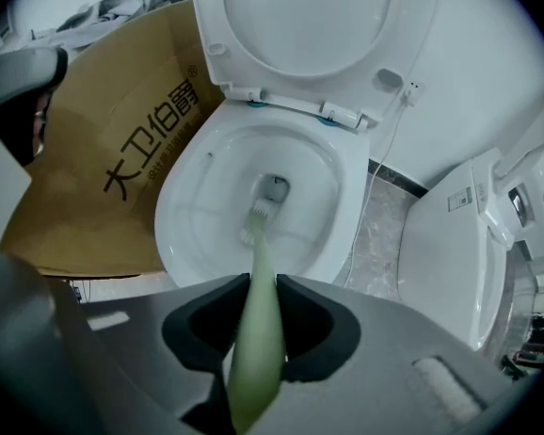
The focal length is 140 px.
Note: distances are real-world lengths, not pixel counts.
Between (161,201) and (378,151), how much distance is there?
0.770m

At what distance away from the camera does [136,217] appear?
288 mm

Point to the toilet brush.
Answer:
[256,281]

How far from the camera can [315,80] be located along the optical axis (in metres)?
0.176

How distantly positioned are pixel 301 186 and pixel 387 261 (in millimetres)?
575

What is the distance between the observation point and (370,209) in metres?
0.614

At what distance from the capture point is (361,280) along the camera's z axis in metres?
0.551

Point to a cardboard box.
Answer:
[104,172]

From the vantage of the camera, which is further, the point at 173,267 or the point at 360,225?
the point at 360,225

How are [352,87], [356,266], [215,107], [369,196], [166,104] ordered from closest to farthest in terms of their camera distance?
[352,87] < [166,104] < [215,107] < [356,266] < [369,196]

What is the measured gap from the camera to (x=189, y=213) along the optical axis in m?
0.268

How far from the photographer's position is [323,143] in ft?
0.843

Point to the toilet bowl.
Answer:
[177, 217]

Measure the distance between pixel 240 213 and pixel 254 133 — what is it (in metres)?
0.213

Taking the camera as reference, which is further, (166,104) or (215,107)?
(215,107)

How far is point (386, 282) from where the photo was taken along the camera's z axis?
0.539 m

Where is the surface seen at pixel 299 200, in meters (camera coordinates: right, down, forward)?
(0.076, -0.047, 0.381)

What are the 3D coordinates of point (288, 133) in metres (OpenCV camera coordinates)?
(0.039, -0.192, 0.292)

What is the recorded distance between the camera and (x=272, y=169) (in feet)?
1.327

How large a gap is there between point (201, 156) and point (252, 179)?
176 mm
